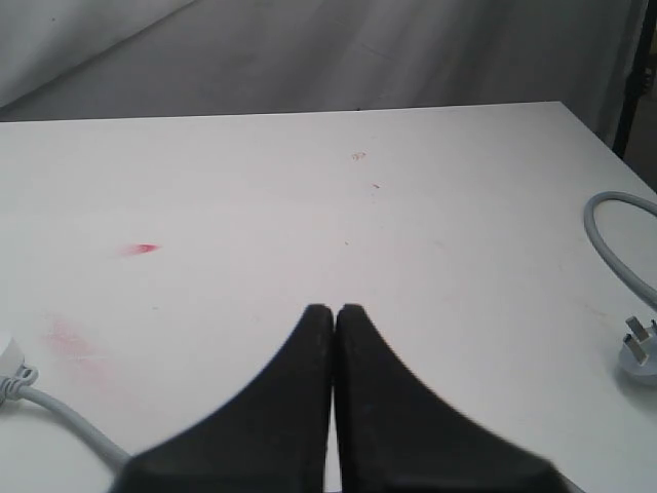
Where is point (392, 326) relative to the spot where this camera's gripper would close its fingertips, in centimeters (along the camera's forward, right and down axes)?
(23.5, 4.4, 3.8)

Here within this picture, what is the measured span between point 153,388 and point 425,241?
9.45 inches

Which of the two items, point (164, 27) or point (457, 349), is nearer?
point (457, 349)

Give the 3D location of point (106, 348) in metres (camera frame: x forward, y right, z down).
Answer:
(0.346, -0.150, 0.085)

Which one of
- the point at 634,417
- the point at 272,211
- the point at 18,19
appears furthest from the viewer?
the point at 18,19

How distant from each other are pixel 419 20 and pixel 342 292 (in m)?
0.68

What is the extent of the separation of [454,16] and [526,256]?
0.63 meters

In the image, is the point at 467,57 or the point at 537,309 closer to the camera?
the point at 537,309

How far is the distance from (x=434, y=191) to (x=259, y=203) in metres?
0.17

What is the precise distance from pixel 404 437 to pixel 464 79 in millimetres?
986

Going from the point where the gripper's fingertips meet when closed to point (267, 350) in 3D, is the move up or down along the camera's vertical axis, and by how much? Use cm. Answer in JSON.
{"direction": "down", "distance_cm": 5.1}

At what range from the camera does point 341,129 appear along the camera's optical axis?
2.036 ft

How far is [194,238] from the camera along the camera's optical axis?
0.45 metres

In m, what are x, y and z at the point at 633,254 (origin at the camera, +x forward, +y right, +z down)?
(0.408, 0.244, 0.024)

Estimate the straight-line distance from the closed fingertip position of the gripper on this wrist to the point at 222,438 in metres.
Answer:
0.06

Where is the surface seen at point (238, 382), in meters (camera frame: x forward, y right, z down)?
(0.320, -0.056, 0.100)

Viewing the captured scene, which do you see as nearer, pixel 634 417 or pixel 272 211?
pixel 634 417

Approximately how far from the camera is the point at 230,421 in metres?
0.07

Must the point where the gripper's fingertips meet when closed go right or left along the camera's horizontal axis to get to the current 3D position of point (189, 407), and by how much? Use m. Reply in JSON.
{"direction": "left", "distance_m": 0.085}

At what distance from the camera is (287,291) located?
1.270 feet

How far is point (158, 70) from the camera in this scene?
36.54 inches

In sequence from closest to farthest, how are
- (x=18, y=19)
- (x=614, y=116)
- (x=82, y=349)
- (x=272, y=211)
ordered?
(x=82, y=349)
(x=272, y=211)
(x=18, y=19)
(x=614, y=116)

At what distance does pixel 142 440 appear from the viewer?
0.29 meters

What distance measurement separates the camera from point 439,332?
0.35 m

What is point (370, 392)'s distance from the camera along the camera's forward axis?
0.08 m

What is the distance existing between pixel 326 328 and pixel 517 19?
3.143 feet

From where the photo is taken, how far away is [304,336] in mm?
98
